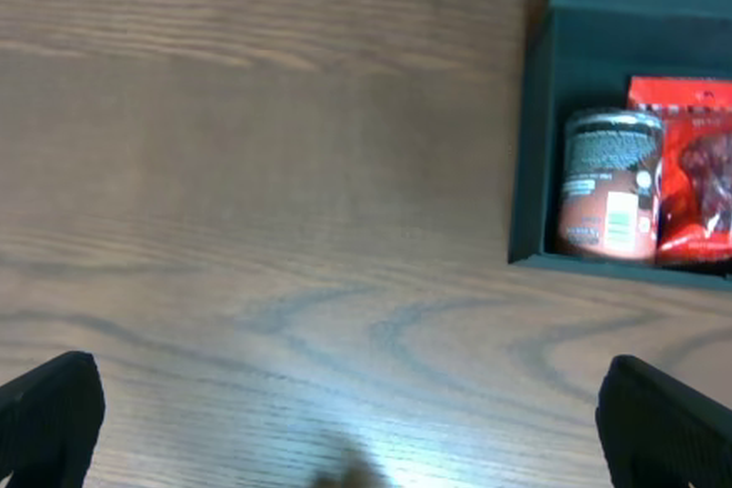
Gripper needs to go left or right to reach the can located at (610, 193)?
right
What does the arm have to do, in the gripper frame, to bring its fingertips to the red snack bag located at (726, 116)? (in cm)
right: 28.2 / down: 5.4 / forward: 31.2
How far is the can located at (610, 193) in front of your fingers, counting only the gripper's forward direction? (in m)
0.251
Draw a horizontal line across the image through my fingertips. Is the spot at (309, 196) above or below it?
above
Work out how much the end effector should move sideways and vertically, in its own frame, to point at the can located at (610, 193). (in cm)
right: 17.7 / down: 8.7
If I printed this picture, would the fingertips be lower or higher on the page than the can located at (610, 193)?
lower
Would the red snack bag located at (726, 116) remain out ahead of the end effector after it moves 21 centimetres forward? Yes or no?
yes
